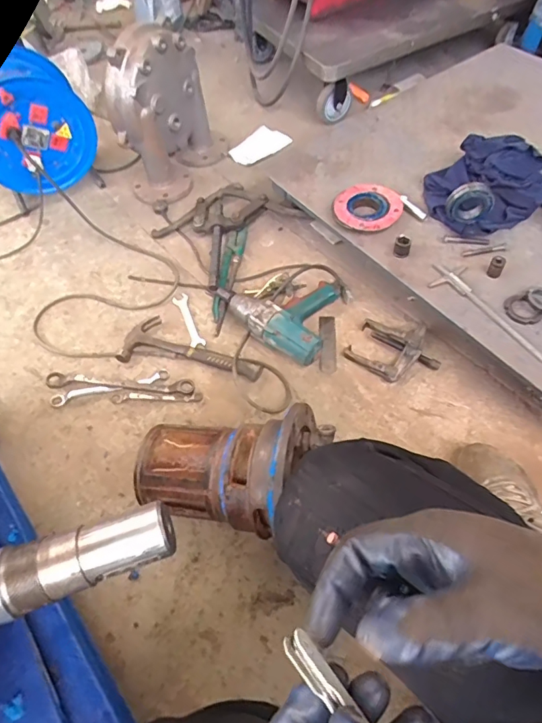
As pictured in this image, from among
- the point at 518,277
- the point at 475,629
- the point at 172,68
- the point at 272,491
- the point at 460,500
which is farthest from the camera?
the point at 172,68

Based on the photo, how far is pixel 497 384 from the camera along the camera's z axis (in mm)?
949

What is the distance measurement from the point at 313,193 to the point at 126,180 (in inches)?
23.52

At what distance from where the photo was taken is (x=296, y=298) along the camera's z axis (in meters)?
1.043

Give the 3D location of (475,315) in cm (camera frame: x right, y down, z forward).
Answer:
(39.8, -9.0, 90.4)

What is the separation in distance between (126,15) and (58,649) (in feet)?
7.918

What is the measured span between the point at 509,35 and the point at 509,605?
1.950m

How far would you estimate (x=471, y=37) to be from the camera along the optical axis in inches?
62.49

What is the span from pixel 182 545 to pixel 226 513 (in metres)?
0.164

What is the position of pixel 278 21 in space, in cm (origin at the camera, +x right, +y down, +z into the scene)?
(2.3, -108.8, 149.0)

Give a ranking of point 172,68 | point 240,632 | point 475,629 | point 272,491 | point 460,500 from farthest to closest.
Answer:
point 172,68, point 240,632, point 272,491, point 460,500, point 475,629

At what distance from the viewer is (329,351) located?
1.006m

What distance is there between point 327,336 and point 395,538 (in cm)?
79.4

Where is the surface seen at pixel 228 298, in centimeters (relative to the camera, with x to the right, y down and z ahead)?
(-9.5, -14.2, 104.6)

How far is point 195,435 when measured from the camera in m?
0.779

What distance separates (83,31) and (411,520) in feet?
8.025

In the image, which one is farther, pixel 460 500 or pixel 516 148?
pixel 516 148

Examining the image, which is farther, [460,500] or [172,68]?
[172,68]

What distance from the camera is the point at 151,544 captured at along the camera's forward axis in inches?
13.99

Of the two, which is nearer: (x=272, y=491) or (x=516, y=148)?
(x=272, y=491)

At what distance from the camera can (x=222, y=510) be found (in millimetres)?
702

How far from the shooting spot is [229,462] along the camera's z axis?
2.318 ft

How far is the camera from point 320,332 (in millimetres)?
1043
